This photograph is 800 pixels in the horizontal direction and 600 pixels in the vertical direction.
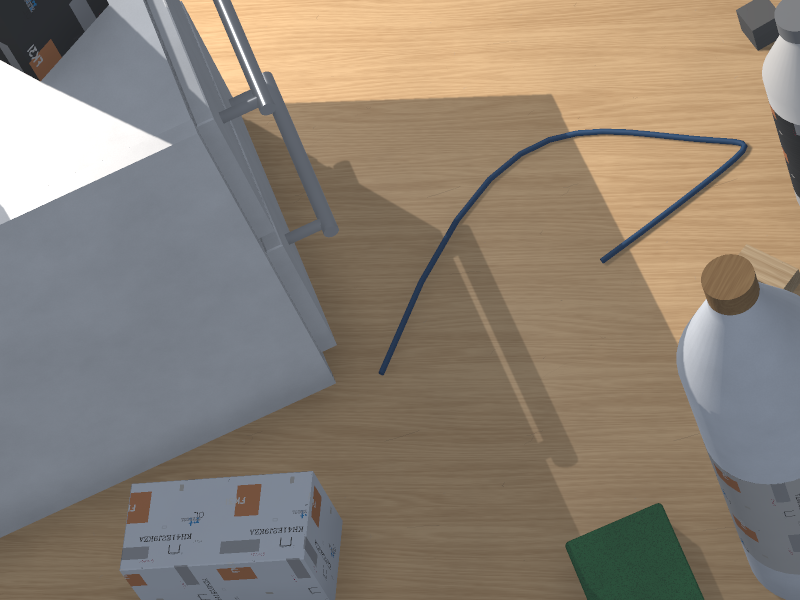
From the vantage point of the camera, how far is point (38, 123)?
1.852 meters

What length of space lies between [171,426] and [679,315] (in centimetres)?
35.3

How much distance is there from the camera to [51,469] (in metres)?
2.018

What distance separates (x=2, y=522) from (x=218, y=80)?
13.51 inches

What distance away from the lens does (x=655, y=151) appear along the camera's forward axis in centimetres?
208.4

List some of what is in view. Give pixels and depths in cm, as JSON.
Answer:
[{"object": "cube", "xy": [758, 22], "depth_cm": 209.1}, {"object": "box", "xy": [232, 539], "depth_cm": 192.1}]

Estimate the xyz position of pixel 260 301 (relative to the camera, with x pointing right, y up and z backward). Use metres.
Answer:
(-0.092, -0.001, -1.956)

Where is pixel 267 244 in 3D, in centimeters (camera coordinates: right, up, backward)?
(-8.7, 3.6, -195.3)

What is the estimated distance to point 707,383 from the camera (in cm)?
167.9

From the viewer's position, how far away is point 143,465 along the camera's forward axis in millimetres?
2049

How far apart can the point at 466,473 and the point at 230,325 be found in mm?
186

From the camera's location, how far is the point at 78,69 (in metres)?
1.867

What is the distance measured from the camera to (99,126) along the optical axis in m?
1.837

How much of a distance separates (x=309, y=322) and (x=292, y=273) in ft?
0.188

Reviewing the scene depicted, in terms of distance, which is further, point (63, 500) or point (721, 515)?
point (63, 500)

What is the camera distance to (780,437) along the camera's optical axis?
1695mm

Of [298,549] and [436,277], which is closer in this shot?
[298,549]
